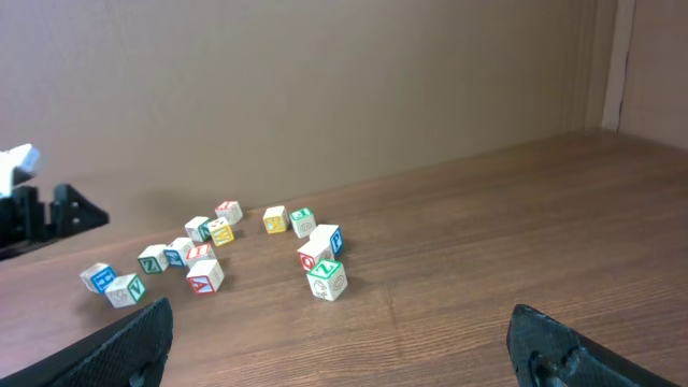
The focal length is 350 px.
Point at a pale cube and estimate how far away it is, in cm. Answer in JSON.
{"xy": [328, 283], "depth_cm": 37.1}
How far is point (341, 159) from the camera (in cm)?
62.7
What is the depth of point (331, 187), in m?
0.65
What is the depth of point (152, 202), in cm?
62.5
